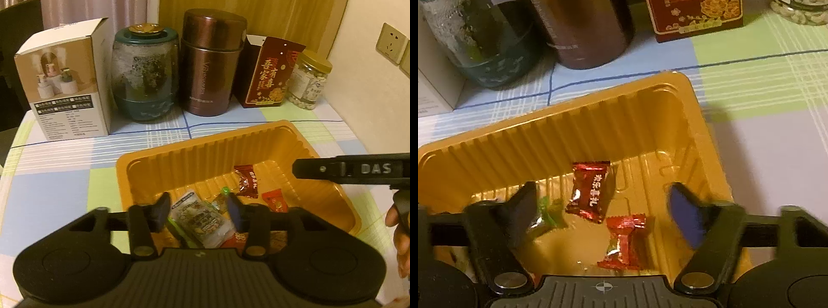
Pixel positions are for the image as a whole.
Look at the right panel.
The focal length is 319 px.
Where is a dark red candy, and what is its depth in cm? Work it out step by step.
Position in the image: (589, 196)
Edge pixels: (586, 220), (595, 161)
Apparent size = sqrt((595 - 586)**2 + (220 - 161)**2) = 60 px
Physical size ~ 5.2 cm
Depth = focal length * physical size / apparent size = 319 * 5.2 / 60 = 27.6 cm
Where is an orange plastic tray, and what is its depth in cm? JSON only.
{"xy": [562, 115], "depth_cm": 25.9}
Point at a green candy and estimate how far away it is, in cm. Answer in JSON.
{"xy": [547, 216], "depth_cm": 26.9}
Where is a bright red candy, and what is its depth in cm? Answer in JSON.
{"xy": [623, 241], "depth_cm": 22.7}
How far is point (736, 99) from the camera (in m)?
0.291
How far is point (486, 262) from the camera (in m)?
0.062
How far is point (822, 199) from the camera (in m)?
0.207
